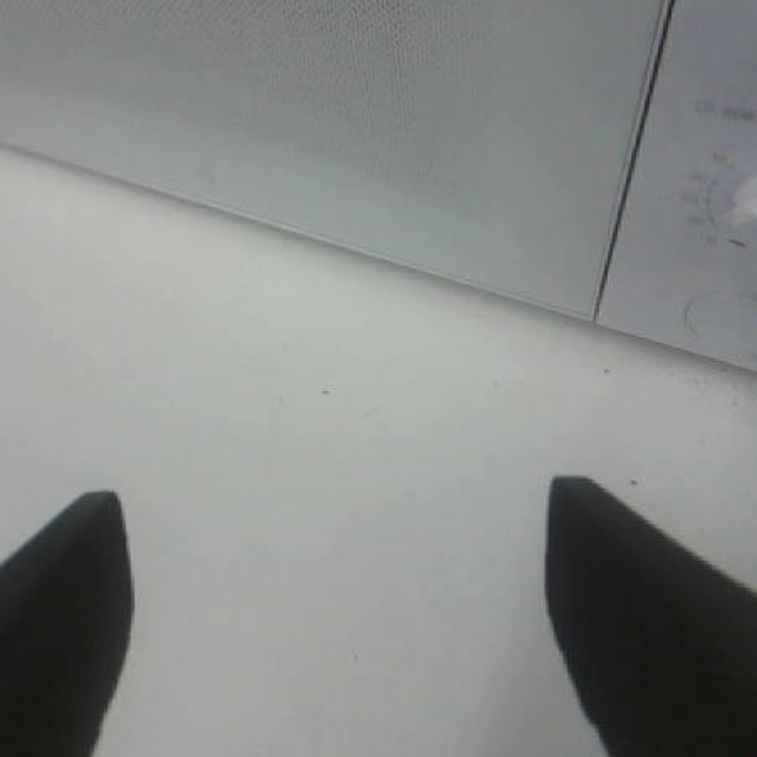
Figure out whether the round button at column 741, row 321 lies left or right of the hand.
right
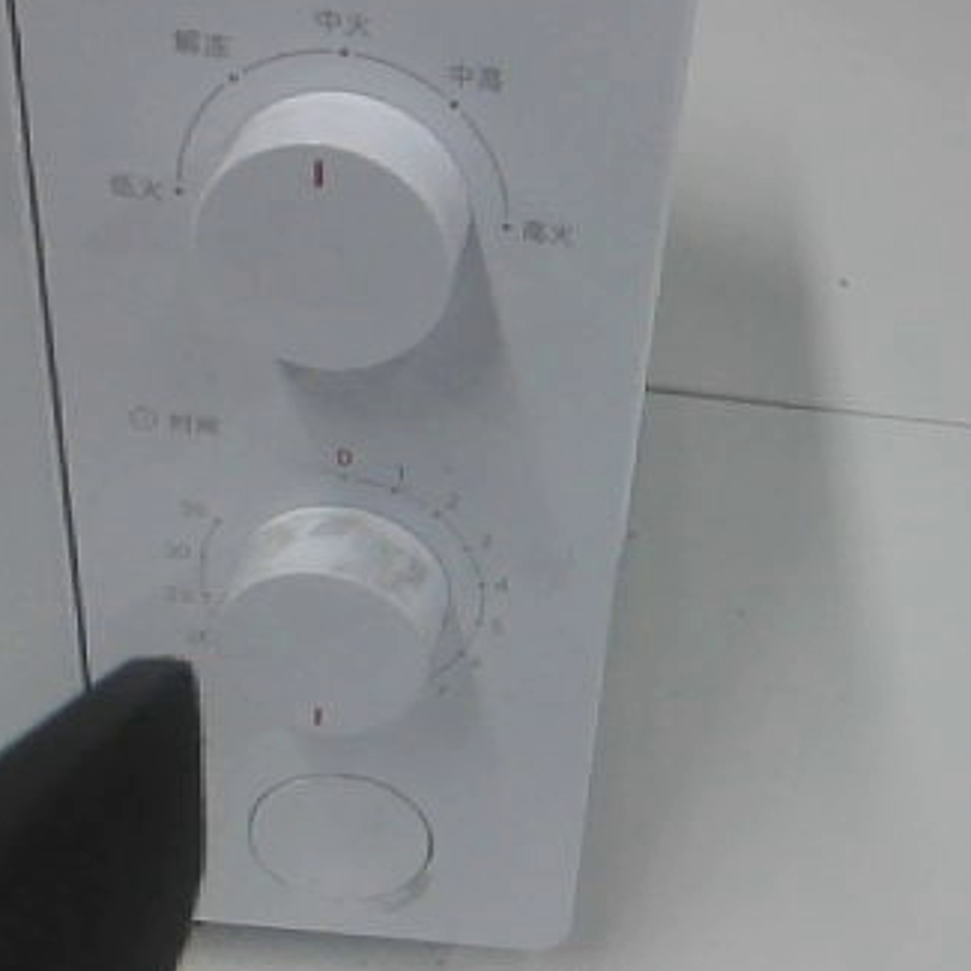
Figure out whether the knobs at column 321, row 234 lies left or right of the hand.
left
